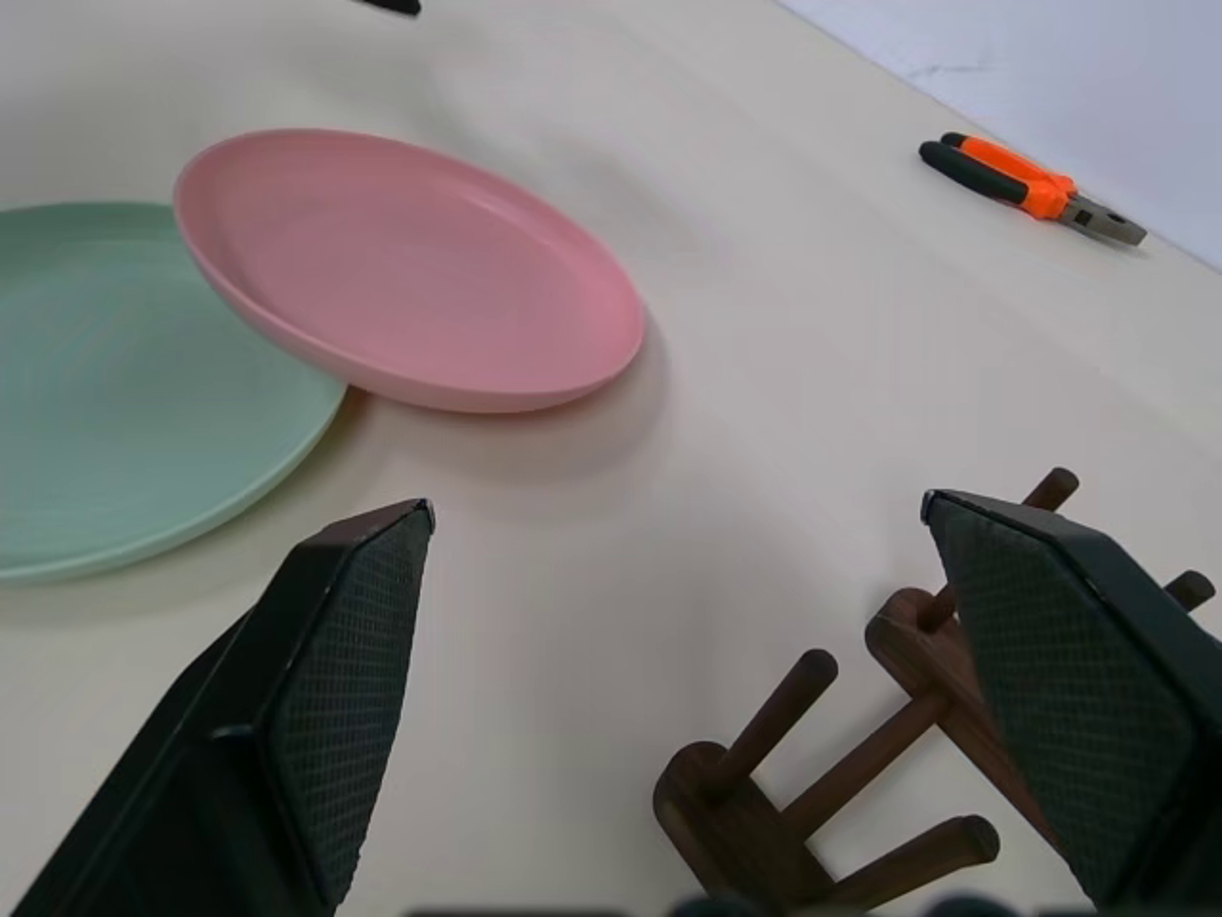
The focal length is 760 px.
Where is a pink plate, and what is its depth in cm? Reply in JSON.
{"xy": [409, 272], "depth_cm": 34.3}
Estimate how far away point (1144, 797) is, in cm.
6.5
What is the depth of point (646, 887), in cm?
20.2
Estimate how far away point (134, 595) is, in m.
0.220
